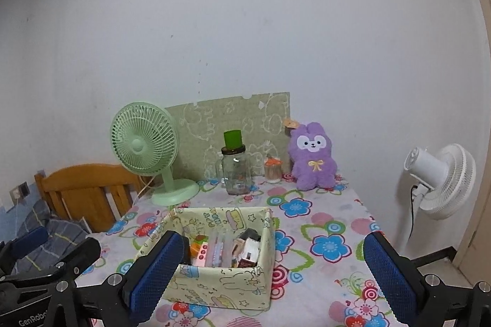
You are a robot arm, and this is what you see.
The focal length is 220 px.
Query: Drawing a vertical line through the purple plush rabbit, how many of the green desk fan at (145,142) and the purple plush rabbit lie strictly to its left in the picture: one or none?
A) none
B) one
Result: B
Query: If your gaze crosses the photo side to side and lands on the green lid later than the green desk fan at (145,142), which edge is it heading toward, left or right?
A) right
B) left
Result: A
Query: To put the white floor fan at (439,182) on the opposite side of the purple plush rabbit in the camera's view, should it be moved left or right?
A) left
B) right
Result: A
Query: Drawing a vertical divider line midway between the green lid and the white floor fan at (439,182), which side of it is the green lid on, right or left?
A) left
B) right
Result: A
